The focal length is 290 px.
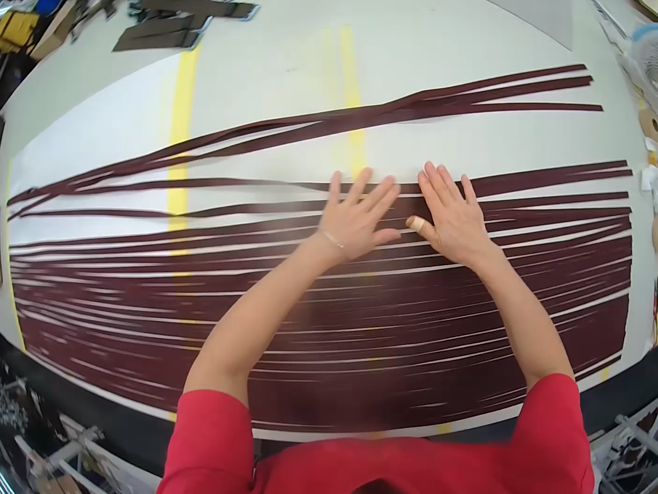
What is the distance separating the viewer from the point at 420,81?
401 millimetres

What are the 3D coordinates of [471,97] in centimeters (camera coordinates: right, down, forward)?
(24.1, -25.3, 40.1)

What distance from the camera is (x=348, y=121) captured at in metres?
0.425

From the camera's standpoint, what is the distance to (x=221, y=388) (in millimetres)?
269

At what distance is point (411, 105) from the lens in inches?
16.11

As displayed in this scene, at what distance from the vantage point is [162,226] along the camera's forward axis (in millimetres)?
466

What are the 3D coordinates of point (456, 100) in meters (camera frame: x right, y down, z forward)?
(0.211, -0.243, 0.403)

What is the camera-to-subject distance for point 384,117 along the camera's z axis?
0.417m

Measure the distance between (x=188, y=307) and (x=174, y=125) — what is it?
33.5 centimetres

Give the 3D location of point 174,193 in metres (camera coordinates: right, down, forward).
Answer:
(-0.280, -0.092, 0.463)

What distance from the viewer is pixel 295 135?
43.6cm

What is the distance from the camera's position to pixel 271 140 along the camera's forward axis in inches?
17.37

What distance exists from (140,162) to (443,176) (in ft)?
1.752

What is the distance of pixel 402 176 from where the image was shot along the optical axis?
41.9cm
